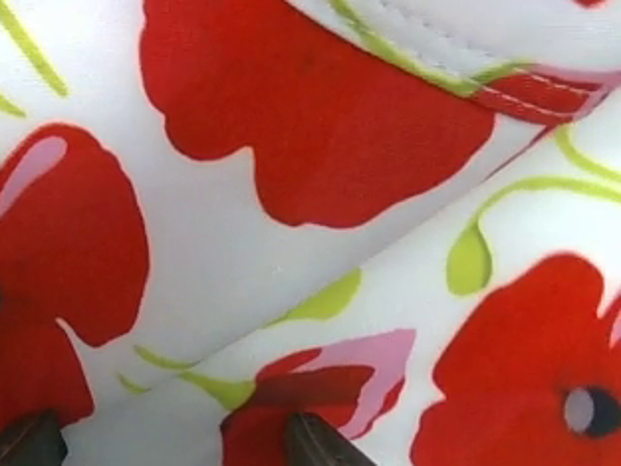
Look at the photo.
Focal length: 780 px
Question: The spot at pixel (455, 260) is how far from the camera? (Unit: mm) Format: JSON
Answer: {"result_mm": 141}

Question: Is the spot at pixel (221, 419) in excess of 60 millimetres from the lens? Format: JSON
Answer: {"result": true}

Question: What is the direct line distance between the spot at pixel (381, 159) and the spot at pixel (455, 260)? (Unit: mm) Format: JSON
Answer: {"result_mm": 26}

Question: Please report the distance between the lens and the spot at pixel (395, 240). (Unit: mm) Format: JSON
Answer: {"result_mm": 136}

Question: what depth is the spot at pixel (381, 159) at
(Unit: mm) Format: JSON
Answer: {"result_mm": 126}

